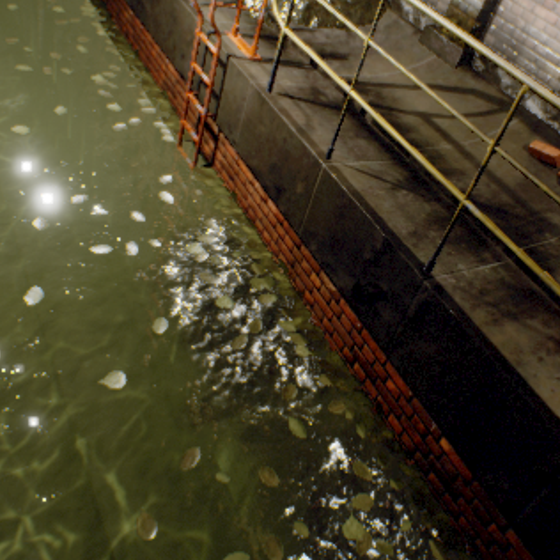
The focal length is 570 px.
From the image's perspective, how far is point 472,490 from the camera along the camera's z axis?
3424mm

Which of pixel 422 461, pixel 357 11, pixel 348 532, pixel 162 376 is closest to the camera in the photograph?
pixel 348 532

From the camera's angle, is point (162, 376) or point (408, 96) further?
point (162, 376)

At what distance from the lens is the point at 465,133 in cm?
478

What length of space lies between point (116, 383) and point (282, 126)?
7.31ft

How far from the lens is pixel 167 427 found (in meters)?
7.46

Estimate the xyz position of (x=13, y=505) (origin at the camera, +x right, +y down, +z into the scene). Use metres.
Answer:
(-2.84, 2.44, 7.06)

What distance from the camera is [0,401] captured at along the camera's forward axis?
790 cm

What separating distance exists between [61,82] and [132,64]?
15.0ft

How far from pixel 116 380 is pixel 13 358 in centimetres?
508

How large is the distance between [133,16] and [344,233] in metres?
4.93

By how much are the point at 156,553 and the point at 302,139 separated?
15.9ft

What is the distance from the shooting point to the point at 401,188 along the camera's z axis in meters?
4.13

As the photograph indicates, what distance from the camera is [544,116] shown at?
475 centimetres

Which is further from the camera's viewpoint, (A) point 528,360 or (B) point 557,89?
(B) point 557,89

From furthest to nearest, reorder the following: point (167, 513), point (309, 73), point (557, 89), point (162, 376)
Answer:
point (162, 376) > point (167, 513) > point (309, 73) > point (557, 89)

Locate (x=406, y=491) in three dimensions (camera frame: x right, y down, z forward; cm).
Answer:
(91, 146, 399)

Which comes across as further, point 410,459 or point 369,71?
point 369,71

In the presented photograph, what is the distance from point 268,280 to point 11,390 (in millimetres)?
4718

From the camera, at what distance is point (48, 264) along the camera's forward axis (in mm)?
9337

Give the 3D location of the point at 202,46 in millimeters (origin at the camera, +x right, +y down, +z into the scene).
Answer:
(-718, -2280, 5513)

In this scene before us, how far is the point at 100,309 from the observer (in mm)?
8708

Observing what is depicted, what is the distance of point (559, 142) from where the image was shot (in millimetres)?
4539
